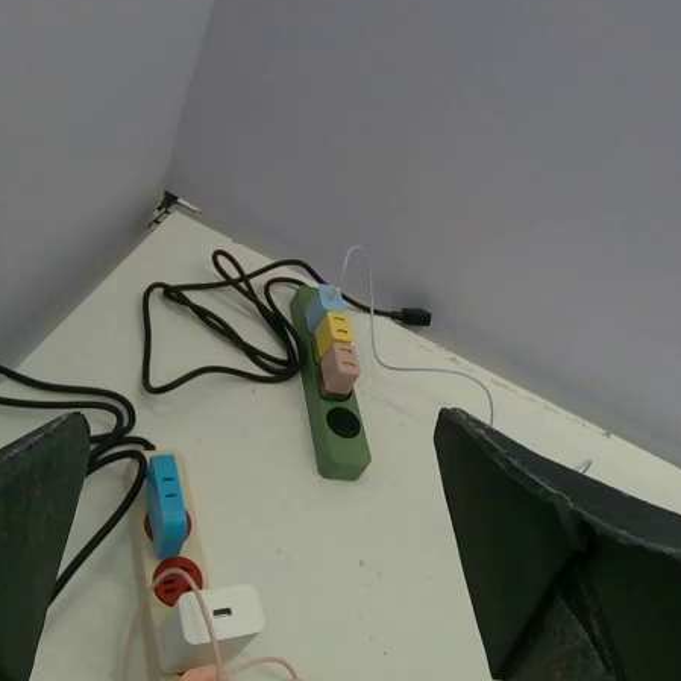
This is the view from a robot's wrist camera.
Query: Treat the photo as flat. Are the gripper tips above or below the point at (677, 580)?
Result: Above.
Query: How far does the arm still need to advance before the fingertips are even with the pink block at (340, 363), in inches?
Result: About 11.0 inches.
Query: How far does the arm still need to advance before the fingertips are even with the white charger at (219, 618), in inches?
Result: About 1.0 inches.
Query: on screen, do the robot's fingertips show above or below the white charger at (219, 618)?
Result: Above.
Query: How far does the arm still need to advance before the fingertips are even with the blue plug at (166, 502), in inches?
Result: About 3.9 inches.
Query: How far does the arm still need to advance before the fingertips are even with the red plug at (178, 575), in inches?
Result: About 2.7 inches.
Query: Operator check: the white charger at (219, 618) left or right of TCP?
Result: Left.
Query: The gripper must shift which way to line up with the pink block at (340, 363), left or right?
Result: Right.
